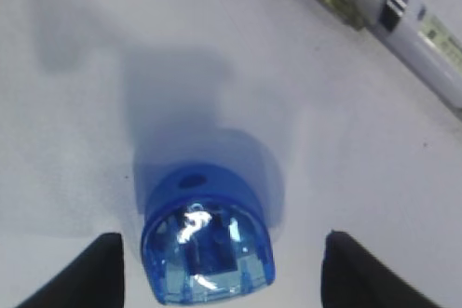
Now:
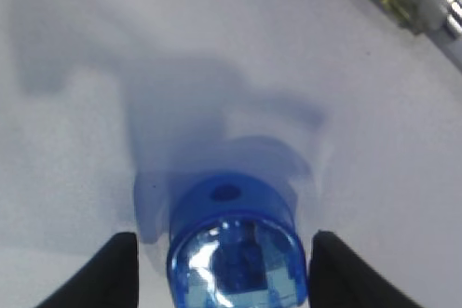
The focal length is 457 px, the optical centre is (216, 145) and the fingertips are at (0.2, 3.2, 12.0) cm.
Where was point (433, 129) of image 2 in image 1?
[385, 119]
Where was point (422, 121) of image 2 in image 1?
[374, 111]
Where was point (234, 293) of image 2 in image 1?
[207, 276]
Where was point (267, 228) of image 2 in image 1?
[233, 212]
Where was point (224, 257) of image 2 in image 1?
[196, 241]
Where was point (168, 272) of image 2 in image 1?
[142, 258]
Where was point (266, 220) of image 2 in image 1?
[231, 204]
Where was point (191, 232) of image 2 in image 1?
[161, 216]
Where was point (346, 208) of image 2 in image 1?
[317, 203]
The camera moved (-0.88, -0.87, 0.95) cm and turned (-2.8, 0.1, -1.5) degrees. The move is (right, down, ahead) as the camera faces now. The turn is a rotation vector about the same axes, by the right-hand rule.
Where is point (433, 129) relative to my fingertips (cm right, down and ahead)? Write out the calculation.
Same point in image 1: (385, 119)
Lens distortion: small
Corrected for the turn = (385, 119) rotated by (2.8, -0.1, 1.5) degrees = (386, 101)
Disparity in x = 386 - 433 = -47 px
Pixels from centre = 386 - 216 = 170 px
Depth = (focal length × move right - pixels from centre × move ahead) / disparity = (457 × (-0.88) - 170 × 0.95) / (-47) = (-402.16 - 161.5) / (-47) = -563.66 / (-47) = 12.0 cm
Right of the camera = (x - centre x) × depth / focal length = (433 - 216) × 12.0 / 457 = 5.7 cm
Down from the camera = (y - centre y) × depth / focal length = (129 - 145) × 12.0 / 457 = -0.4 cm
From the fingertips = (right, down, depth) - fingertips = (5.7, -0.4, 12.0) - (0.2, 3.2, 12.0) = (5.5, -3.6, 0.0) cm
Between the fingers? no
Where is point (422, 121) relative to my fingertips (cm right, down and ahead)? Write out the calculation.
Same point in image 1: (374, 111)
Lens distortion: small
Corrected for the turn = (374, 111) rotated by (2.8, -0.1, 1.5) degrees = (375, 93)
Disparity in x = 375 - 422 = -47 px
Pixels from centre = 375 - 216 = 159 px
Depth = (focal length × move right - pixels from centre × move ahead) / disparity = (457 × (-0.88) - 159 × 0.95) / (-47) = (-402.16 - 151.05) / (-47) = -553.21 / (-47) = 11.8 cm
Right of the camera = (x - centre x) × depth / focal length = (422 - 216) × 11.8 / 457 = 5.3 cm
Down from the camera = (y - centre y) × depth / focal length = (121 - 145) × 11.8 / 457 = -0.6 cm
From the fingertips = (right, down, depth) - fingertips = (5.3, -0.6, 11.8) - (0.2, 3.2, 12.0) = (5.1, -3.8, -0.2) cm
Between the fingers? no
